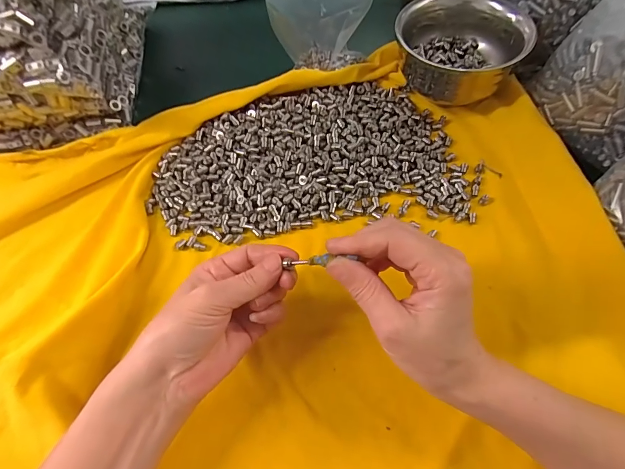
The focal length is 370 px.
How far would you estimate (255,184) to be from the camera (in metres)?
0.340

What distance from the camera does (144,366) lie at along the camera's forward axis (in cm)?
20.4

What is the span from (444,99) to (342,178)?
0.140 meters

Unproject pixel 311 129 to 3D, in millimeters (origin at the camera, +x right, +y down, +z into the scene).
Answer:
(-1, -100, 355)

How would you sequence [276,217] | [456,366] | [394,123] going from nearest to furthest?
1. [456,366]
2. [276,217]
3. [394,123]

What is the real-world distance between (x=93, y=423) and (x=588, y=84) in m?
0.413

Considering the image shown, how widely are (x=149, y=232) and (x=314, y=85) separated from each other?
0.215 meters

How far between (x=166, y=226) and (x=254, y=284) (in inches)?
5.94

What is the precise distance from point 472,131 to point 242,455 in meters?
0.350

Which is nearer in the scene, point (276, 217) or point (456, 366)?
point (456, 366)

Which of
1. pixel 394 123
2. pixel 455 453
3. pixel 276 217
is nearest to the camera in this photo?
pixel 455 453

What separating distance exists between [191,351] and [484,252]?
241 millimetres

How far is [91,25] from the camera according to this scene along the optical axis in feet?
1.086

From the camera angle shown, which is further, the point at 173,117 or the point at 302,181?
the point at 173,117

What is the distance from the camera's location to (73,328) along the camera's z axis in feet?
0.866

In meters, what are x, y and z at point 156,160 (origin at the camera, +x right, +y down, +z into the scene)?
(-0.152, -0.072, 0.369)

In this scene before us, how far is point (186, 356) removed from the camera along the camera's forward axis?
211mm

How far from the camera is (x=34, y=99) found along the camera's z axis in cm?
33.5

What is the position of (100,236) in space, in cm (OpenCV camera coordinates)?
(-18.6, 0.2, 33.0)

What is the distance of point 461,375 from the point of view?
0.190 metres

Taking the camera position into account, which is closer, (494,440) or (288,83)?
(494,440)

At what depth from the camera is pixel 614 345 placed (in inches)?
9.82

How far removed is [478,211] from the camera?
1.063ft
